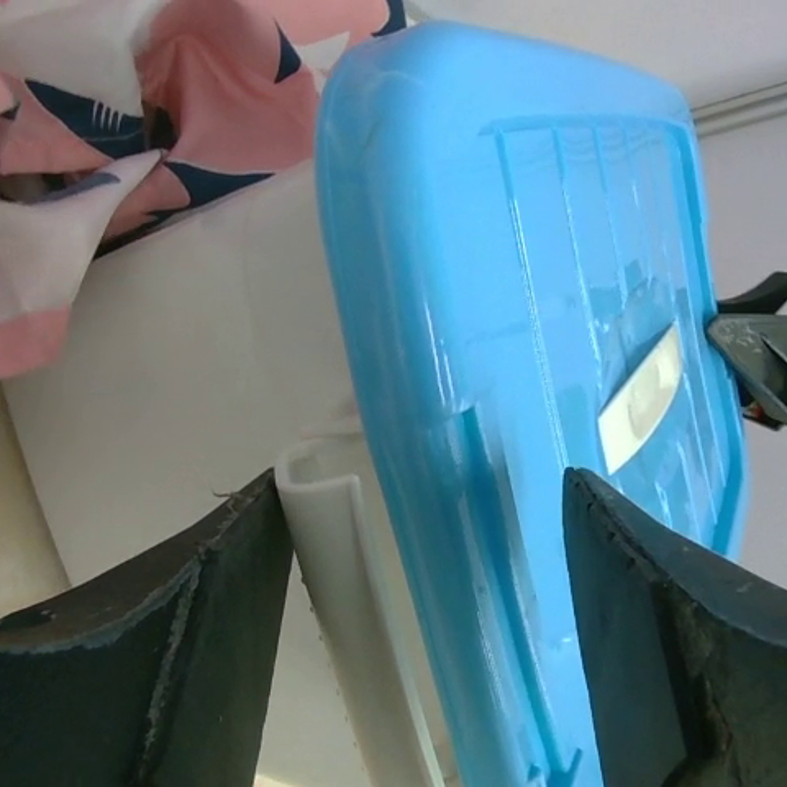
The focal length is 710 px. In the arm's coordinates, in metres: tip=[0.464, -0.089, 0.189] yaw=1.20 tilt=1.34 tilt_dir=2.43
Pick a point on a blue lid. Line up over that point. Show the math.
Blue lid: pixel (510, 179)
Going straight down, the gripper lands at: (428, 485)
Gap right in the picture ≈ 0.006 m
Gap up in the picture ≈ 0.070 m
Picture right, in the arm's axes = (cos(yaw), sin(yaw)) = (cos(1.20), sin(1.20)) = (0.362, 0.932)
Picture up, in the arm's axes = (-sin(yaw), cos(yaw)) = (-0.932, 0.362)
Move = gap right × picture right + gap up × picture up = 0.006 × (0.362, 0.932) + 0.070 × (-0.932, 0.362) = (-0.063, 0.031) m
Target = tip + move = (0.464, -0.089) + (-0.063, 0.031) = (0.401, -0.058) m
Length of the move = √((-0.063)² + 0.031²) = 0.070 m
Lined up to begin with (within 0.02 m)? 0.070 ≥ 0.02, so no
